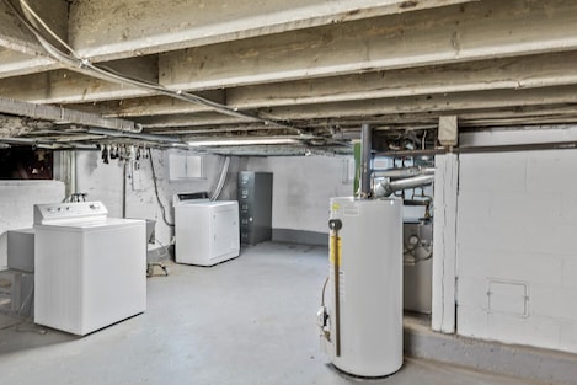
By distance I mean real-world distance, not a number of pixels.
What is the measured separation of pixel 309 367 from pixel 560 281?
6.10 feet

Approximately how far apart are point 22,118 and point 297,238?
5.68 m

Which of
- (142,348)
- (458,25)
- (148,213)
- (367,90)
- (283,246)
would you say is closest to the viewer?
(458,25)

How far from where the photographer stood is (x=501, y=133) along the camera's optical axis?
109 inches

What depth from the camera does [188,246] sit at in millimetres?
5790

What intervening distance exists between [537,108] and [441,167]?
0.87 metres

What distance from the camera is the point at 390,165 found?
5227 mm

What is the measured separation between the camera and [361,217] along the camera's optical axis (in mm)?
2651

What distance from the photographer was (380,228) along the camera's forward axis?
2.64m

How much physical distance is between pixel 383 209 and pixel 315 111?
2.74ft

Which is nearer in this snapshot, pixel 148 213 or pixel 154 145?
pixel 154 145

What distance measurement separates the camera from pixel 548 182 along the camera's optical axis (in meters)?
2.64

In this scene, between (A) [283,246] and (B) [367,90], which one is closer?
(B) [367,90]

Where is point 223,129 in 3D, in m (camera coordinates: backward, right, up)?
(-3.12, -0.52, 0.51)

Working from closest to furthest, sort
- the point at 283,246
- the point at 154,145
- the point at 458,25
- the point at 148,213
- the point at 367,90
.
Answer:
the point at 458,25 < the point at 367,90 < the point at 154,145 < the point at 148,213 < the point at 283,246

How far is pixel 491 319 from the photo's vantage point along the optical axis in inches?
112

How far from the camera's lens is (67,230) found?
134 inches

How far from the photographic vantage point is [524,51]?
3.43 feet

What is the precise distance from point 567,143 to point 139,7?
2.70m

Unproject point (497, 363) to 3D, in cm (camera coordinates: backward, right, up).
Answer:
(-275, 149, -121)

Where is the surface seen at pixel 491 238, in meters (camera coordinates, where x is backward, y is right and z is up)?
(-2.82, 1.49, -0.33)

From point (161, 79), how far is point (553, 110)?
80.5 inches

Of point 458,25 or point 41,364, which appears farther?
point 41,364
